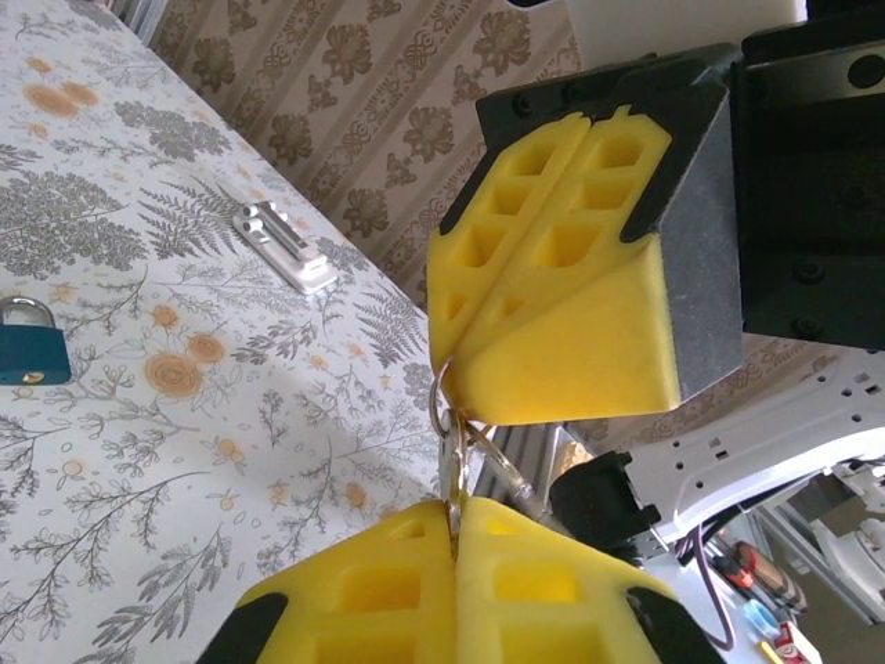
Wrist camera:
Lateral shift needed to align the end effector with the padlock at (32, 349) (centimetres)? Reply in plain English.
To be in line with the padlock at (32, 349), the fingertips should slide 24.7 cm to the left.
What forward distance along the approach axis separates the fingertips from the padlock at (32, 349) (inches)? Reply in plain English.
Looking down the gripper's axis, the fingertips are behind the padlock at (32, 349) by 8.2 in.
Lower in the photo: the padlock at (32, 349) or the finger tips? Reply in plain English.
The finger tips are lower in the photo.
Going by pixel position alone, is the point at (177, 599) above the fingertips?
No.
